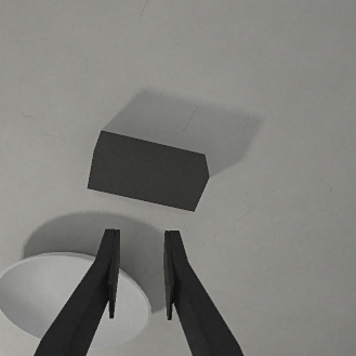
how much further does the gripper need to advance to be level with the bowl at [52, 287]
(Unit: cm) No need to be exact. 13 cm forward.
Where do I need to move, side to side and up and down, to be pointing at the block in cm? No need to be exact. Adjust 0 cm to the right and 1 cm up.
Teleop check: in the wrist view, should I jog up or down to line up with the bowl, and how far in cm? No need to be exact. I'd say 17 cm down.
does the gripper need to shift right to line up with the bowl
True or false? false
